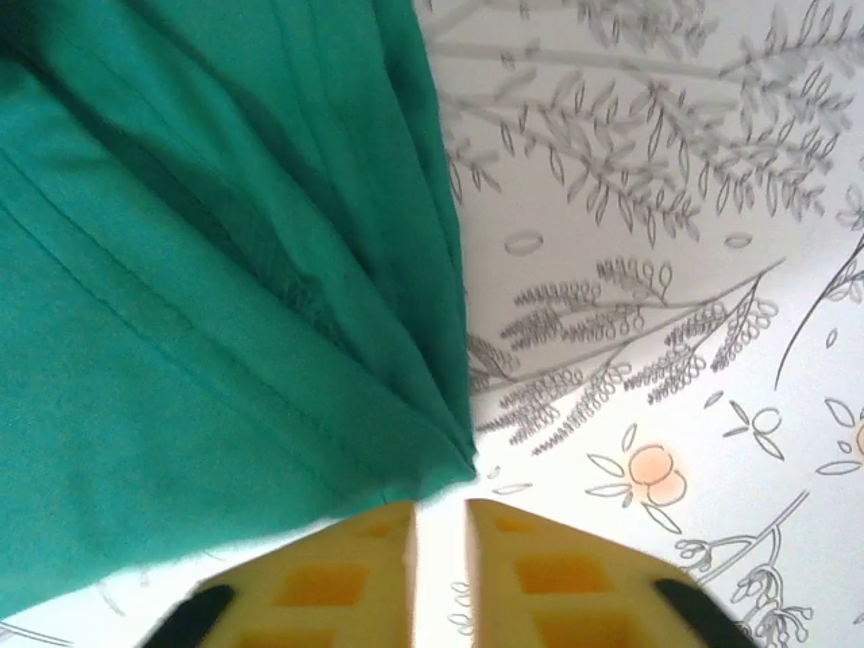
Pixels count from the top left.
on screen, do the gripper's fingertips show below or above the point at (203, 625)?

Above.

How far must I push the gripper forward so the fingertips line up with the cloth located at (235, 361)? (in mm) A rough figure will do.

25 mm.

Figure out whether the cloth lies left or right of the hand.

Left.

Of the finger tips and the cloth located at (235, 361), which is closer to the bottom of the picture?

The finger tips.

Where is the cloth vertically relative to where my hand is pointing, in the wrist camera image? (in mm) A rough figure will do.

19 mm up.

